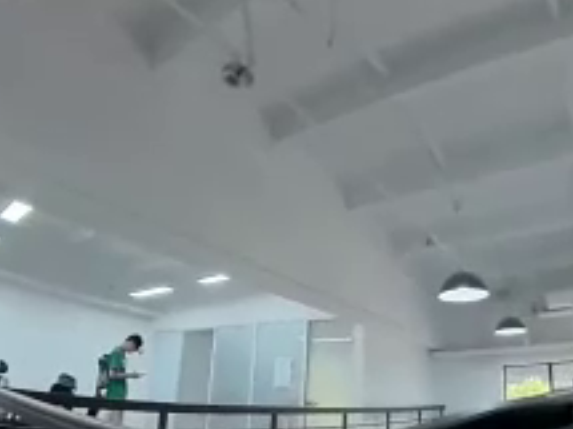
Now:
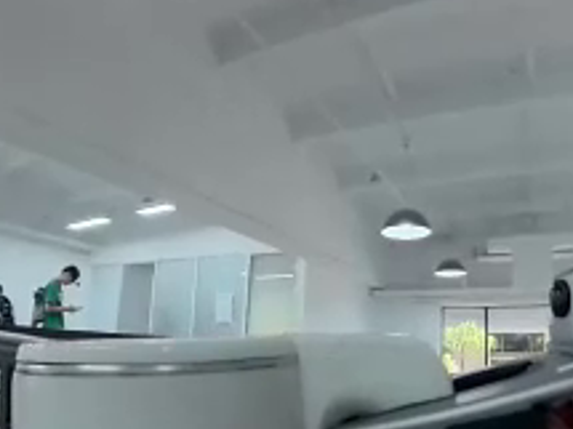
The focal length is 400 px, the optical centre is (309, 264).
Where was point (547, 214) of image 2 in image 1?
out of view
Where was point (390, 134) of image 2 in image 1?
[441, 197]
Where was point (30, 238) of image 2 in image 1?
[95, 305]
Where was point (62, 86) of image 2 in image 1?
[128, 171]
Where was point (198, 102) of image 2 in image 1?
[254, 179]
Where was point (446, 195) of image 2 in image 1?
[501, 253]
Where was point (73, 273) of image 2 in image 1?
[136, 341]
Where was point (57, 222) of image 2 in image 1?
[121, 290]
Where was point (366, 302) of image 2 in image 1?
[425, 363]
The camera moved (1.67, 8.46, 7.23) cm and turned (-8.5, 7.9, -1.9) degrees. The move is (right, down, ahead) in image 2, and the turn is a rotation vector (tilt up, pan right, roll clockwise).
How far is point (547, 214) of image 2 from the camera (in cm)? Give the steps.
Same point in image 1: out of view, so can't triangulate
Depth ≈ 538.7 cm
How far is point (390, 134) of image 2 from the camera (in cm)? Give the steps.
Same point in image 1: (441, 197)
Lens distortion: small
With the camera's turn undone = (441, 197) rotated by (8.5, -7.9, 1.9) degrees = (389, 141)
Shift in y = 141 − 134 = 7 px, too small to triangulate
Depth ≈ 450.0 cm
